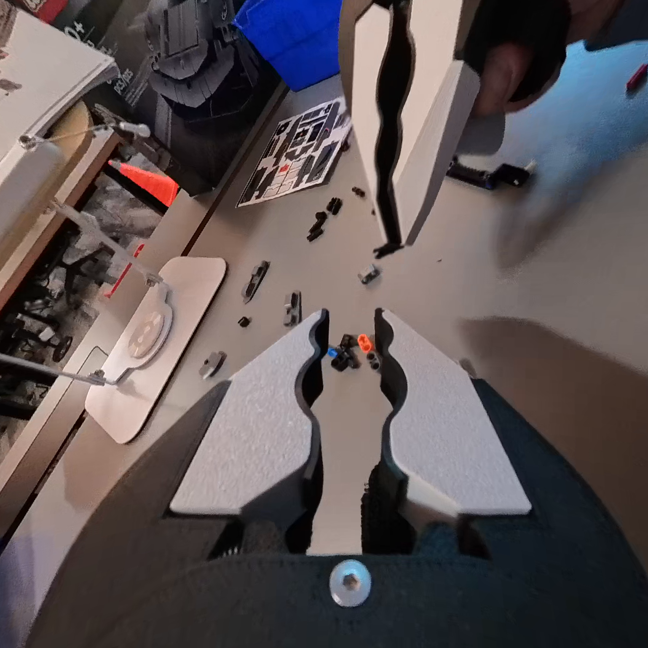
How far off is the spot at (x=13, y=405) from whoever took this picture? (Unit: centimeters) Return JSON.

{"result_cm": 169.4}

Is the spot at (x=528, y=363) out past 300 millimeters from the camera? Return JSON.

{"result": false}

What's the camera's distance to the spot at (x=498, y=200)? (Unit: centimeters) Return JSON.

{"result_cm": 22.3}

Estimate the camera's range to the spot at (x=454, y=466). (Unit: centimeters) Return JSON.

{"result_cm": 6.6}

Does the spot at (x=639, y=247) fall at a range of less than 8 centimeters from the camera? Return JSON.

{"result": false}

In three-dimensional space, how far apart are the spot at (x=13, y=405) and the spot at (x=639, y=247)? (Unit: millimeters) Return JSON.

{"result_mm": 2247}

